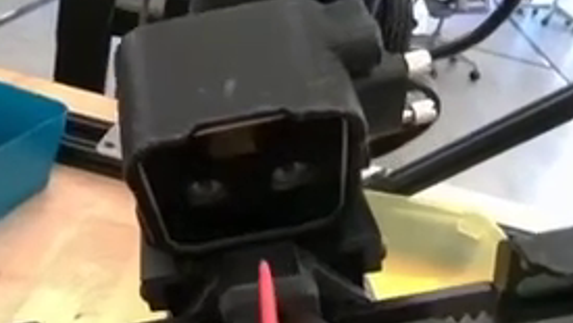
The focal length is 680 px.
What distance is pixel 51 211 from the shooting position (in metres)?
0.411

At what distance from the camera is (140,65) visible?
15.1cm

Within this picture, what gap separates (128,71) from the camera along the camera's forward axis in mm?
154

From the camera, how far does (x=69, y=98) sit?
1.767 feet

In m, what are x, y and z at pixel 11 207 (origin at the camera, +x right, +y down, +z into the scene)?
(-0.170, 0.028, 0.401)

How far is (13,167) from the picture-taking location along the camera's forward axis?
1.266ft

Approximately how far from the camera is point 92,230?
40.5 cm

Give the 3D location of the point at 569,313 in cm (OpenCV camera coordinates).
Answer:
(6.8, 3.7, 16.8)

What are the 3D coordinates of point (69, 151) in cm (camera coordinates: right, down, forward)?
(-15.4, -0.7, 46.8)

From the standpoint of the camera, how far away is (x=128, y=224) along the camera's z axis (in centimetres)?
42.0

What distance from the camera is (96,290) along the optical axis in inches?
14.31

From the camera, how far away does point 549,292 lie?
6.65 inches
